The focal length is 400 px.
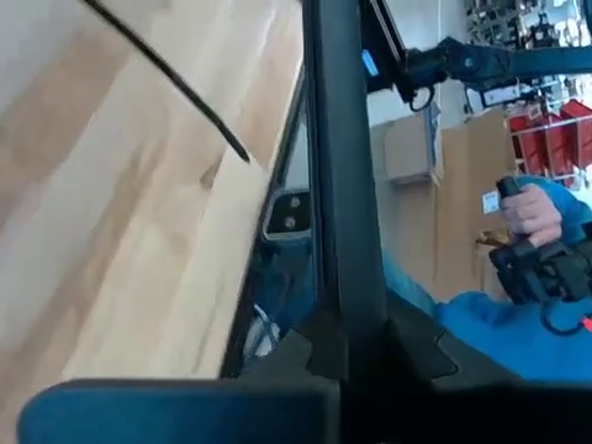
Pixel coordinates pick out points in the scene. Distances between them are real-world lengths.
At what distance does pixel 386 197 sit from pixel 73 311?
2717 mm

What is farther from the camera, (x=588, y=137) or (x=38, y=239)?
(x=588, y=137)

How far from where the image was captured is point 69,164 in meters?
0.201

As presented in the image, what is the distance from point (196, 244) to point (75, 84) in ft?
0.367

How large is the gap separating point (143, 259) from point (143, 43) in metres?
0.132

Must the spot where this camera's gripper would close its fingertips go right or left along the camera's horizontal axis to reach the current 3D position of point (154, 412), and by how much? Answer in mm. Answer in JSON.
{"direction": "left", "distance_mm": 28}

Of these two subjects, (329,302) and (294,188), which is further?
(294,188)

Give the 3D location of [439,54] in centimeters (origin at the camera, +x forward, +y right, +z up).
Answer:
(65.2, 23.9, 27.8)

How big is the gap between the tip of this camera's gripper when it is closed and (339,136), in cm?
4.5

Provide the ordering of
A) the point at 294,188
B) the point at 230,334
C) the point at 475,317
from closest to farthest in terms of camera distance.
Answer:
the point at 230,334 < the point at 294,188 < the point at 475,317

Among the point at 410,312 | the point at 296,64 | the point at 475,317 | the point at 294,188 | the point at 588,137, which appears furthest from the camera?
the point at 588,137

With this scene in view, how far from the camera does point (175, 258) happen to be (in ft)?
0.812

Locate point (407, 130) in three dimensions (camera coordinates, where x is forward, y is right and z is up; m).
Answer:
(2.733, 0.775, 0.636)

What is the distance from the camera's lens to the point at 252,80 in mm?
337

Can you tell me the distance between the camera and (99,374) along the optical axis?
20.0 centimetres

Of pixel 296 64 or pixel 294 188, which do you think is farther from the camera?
pixel 296 64

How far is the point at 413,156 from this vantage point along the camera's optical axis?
2647 mm

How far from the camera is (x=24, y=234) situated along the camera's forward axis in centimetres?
18.1

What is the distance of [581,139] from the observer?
3823 mm

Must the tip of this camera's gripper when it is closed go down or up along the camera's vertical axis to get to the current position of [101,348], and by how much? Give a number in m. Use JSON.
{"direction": "down", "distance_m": 0.043}

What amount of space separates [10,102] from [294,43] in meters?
0.284

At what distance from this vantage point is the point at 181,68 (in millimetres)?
272

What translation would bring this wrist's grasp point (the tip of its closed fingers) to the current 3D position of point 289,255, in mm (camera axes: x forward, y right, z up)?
(178, -20, -4)

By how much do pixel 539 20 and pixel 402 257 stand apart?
3.106 meters

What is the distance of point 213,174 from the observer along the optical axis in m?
0.284

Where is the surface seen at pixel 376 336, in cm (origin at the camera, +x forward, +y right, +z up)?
(7.7, 1.6, -2.2)

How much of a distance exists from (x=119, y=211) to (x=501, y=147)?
285.0 centimetres
